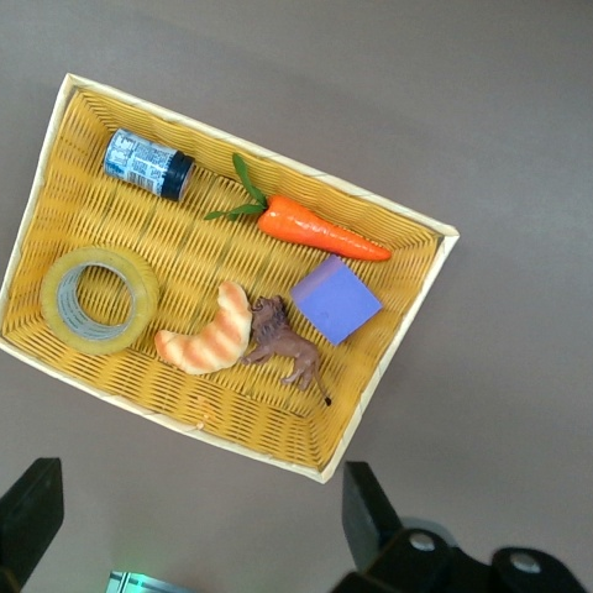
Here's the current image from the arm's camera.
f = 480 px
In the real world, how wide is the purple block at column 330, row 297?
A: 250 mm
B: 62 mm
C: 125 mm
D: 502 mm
B
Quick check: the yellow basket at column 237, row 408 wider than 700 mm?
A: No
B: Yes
A
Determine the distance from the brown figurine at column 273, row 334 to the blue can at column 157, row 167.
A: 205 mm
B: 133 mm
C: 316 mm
A
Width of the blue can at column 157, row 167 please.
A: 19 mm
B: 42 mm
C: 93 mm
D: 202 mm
B
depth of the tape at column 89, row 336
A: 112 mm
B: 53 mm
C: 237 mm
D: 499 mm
D
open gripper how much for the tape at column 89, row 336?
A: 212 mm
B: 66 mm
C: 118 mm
C
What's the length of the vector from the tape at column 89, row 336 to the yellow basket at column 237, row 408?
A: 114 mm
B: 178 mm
B
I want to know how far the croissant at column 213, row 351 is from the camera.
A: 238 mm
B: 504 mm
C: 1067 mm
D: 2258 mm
B
